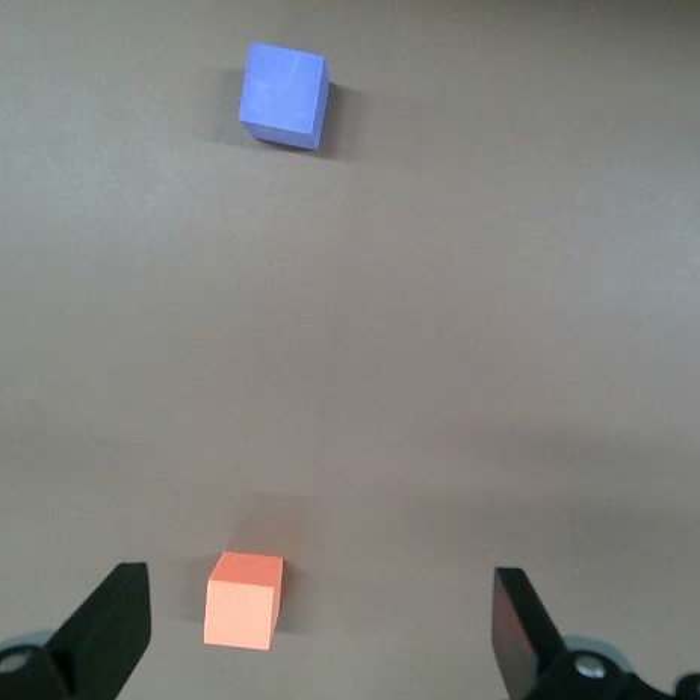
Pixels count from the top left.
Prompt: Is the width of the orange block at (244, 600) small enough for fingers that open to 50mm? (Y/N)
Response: N

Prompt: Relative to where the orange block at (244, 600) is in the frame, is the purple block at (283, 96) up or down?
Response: up

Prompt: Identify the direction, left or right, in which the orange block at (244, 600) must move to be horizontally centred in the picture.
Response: right

